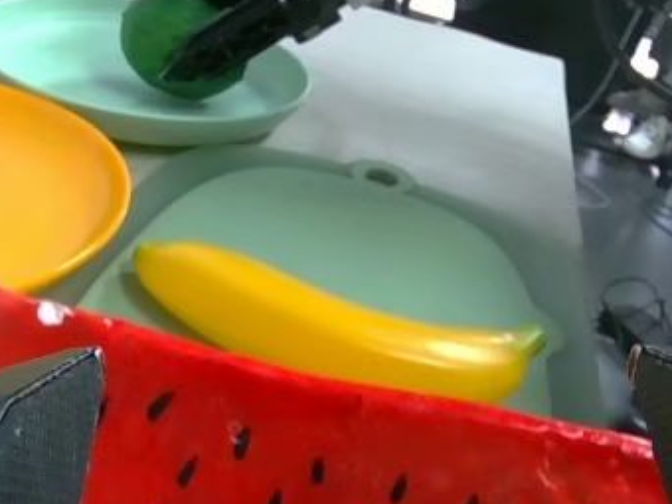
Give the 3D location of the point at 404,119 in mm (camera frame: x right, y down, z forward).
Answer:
(42, -82, 495)

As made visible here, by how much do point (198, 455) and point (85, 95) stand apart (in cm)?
30.9

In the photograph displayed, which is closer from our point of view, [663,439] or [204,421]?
[663,439]

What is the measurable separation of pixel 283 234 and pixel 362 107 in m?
0.181

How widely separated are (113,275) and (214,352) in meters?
0.143

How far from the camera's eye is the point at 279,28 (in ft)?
1.340

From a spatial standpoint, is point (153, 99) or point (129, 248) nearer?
point (129, 248)

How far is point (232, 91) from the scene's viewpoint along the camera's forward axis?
1.496 ft

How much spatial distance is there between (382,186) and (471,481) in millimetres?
265

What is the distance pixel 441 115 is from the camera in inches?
20.35

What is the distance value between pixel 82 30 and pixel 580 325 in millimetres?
356

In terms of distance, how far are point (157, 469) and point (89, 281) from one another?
0.477 feet

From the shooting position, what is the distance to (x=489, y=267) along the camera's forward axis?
1.164 ft

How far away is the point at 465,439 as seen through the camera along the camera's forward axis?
145 mm

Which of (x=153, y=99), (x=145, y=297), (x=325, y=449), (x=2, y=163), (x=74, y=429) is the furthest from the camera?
(x=153, y=99)

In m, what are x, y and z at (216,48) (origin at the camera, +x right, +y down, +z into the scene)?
(-0.062, -0.105, 0.407)

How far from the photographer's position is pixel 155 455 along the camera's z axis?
14.7cm

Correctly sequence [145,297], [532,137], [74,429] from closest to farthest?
[74,429]
[145,297]
[532,137]

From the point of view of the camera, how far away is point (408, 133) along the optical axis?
476 mm

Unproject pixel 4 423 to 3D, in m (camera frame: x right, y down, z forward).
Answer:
(-0.031, 0.016, 0.070)

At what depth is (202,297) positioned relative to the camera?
261 millimetres

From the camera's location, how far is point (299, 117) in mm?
452
